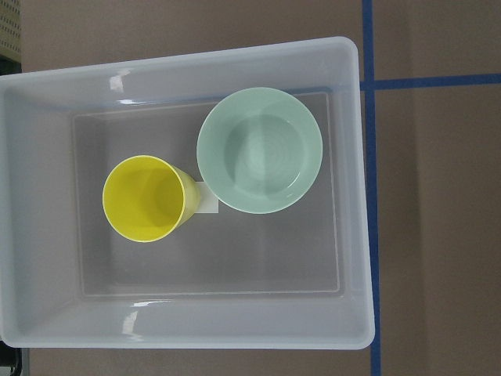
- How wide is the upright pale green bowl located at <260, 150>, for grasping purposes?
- The real-world width of the upright pale green bowl located at <260, 150> is close to 12.0 cm.
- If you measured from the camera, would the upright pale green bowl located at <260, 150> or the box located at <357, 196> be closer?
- Weighing the upright pale green bowl located at <260, 150> against the box located at <357, 196> for camera distance, the nearer is the box.
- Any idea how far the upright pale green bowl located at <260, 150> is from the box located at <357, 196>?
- The upright pale green bowl located at <260, 150> and the box located at <357, 196> sit about 12.7 cm from each other.
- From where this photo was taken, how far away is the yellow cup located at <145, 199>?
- The range from the camera to the yellow cup located at <145, 199> is 38.1 cm.
